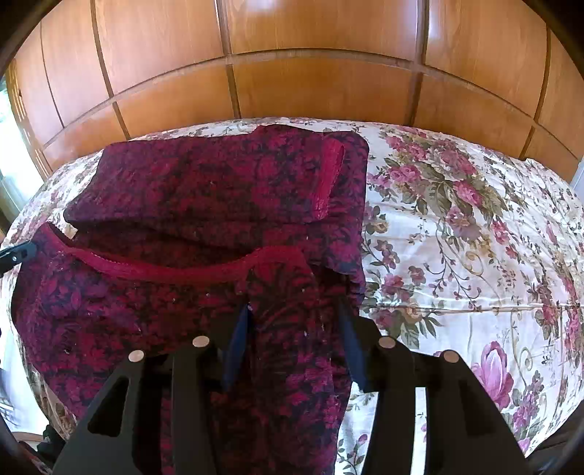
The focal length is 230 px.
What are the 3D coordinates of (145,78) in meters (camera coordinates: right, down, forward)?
(-0.369, -0.417, 0.356)

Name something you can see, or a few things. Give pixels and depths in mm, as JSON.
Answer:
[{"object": "crimson patterned garment", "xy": [204, 189], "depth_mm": 180}]

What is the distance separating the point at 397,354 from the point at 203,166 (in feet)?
0.69

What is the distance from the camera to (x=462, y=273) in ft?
0.56

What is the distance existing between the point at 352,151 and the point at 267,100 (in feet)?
1.07

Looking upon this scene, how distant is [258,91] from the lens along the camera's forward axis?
1.301 ft

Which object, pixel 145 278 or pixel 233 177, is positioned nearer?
pixel 145 278

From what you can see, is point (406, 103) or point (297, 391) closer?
point (297, 391)

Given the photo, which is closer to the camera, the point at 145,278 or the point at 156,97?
the point at 145,278

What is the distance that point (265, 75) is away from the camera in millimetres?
366

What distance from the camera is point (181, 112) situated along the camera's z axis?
44.3 centimetres

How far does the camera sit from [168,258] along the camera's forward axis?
0.559 feet

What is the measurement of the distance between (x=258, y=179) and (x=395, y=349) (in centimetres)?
15.5

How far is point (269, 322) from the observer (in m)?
0.10

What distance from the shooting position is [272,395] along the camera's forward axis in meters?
0.08

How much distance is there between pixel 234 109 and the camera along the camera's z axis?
0.43 m

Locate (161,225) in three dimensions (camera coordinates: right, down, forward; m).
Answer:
(-0.119, -0.017, 0.181)

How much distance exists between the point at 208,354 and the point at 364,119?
50.1 centimetres
